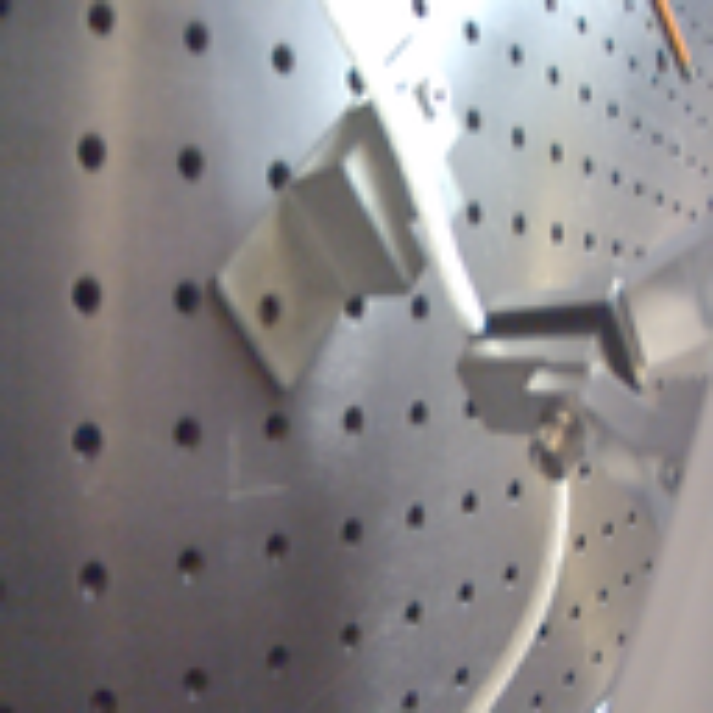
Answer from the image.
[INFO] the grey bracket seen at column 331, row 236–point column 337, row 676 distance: 10 cm
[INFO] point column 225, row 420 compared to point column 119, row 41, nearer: Point column 119, row 41
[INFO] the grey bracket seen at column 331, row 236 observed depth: 15 cm
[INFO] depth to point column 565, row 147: 23 cm
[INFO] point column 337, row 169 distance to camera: 13 cm
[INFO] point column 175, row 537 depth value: 14 cm
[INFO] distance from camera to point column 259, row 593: 15 cm
